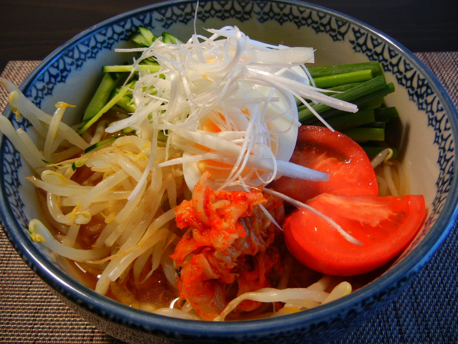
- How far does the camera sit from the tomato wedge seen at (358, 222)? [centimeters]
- 21.1 cm
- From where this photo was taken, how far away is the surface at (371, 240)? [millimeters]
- 204 mm
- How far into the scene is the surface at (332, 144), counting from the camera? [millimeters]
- 244 mm
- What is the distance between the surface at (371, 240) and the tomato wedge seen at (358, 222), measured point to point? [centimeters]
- 1.0 cm
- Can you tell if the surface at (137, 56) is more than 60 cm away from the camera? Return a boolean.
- false
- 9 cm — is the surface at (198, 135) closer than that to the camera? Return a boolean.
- false
